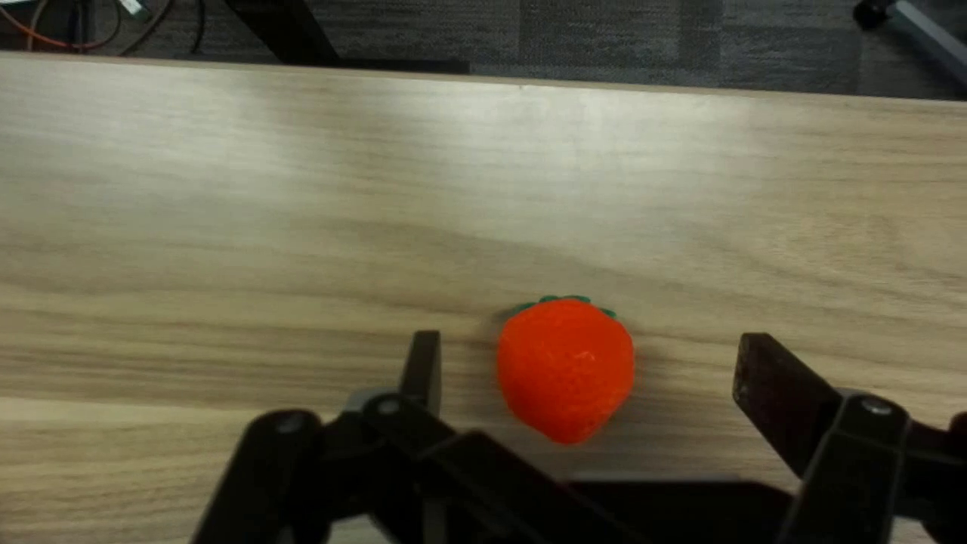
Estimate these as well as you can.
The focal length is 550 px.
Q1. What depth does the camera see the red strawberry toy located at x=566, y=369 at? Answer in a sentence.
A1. From the viewpoint of this photo, the red strawberry toy located at x=566, y=369 is 169 millimetres away.

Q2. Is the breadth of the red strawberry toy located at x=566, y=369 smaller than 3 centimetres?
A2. No

